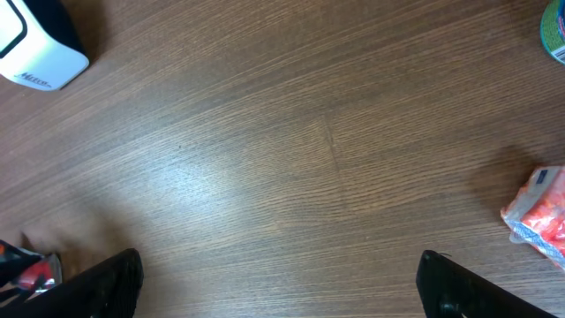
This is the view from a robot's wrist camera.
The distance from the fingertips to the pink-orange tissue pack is 208 mm.
